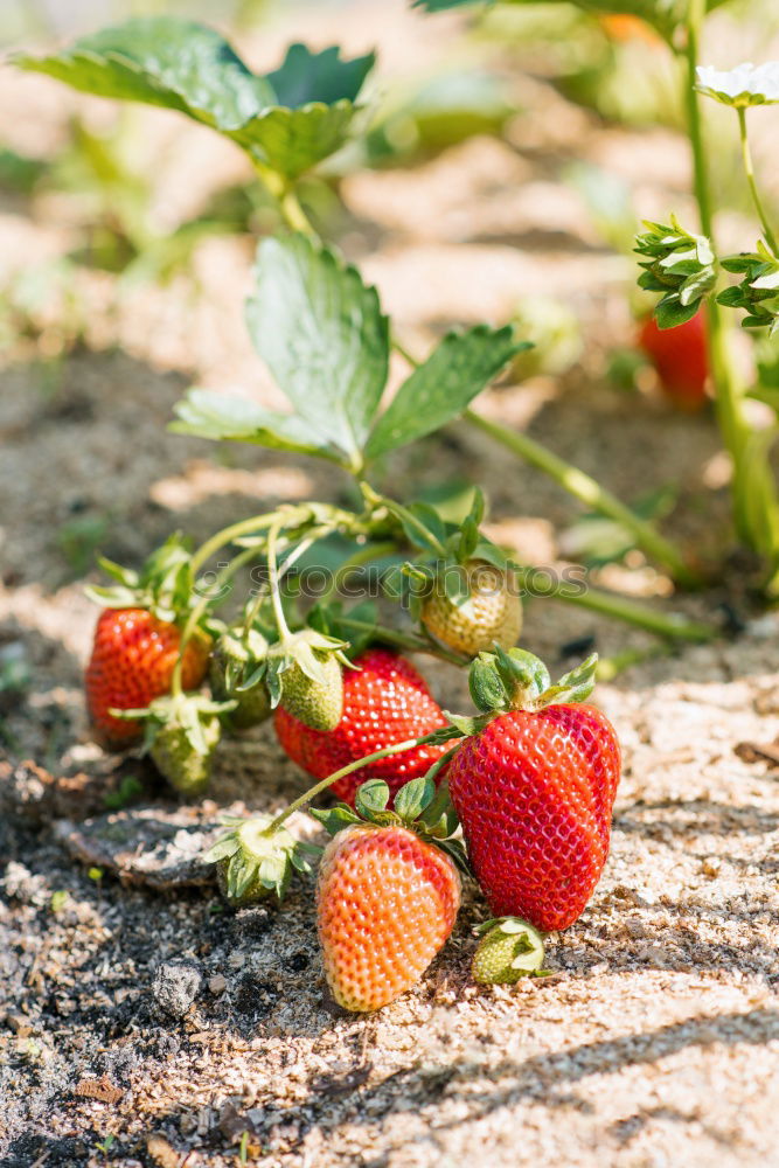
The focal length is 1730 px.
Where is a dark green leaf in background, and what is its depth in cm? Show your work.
Pixel: (217, 87)
Opposite edges: (18, 55), (350, 118)
Span in pixels = sqrt((350 - 18)^2 + (118 - 55)^2) = 338 px
True span ≈ 7.2 cm
Depth = focal length * true span / span in pixels = 1730 * 7.2 / 338 = 36.9 cm
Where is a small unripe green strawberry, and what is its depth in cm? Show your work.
Pixel: (256, 861)
Opposite edges: (216, 876), (318, 848)
Span in pixels = sqrt((318 - 216)^2 + (876 - 848)^2) = 106 px
True span ≈ 1.9 cm
Depth = focal length * true span / span in pixels = 1730 * 1.9 / 106 = 31.0 cm
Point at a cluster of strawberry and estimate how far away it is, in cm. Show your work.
Pixel: (381, 773)
Opposite edges: (96, 647), (600, 871)
Span in pixels = sqrt((600 - 96)^2 + (871 - 647)^2) = 552 px
True span ≈ 9.9 cm
Depth = focal length * true span / span in pixels = 1730 * 9.9 / 552 = 31.0 cm
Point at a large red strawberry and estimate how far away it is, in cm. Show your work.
Pixel: (535, 790)
Opposite edges: (526, 652), (544, 930)
Span in pixels = sqrt((544 - 526)^2 + (930 - 652)^2) = 279 px
True span ≈ 4.9 cm
Depth = focal length * true span / span in pixels = 1730 * 4.9 / 279 = 30.4 cm
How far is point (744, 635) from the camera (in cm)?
40.6
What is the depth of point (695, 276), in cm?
30.1
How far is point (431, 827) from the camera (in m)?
0.306
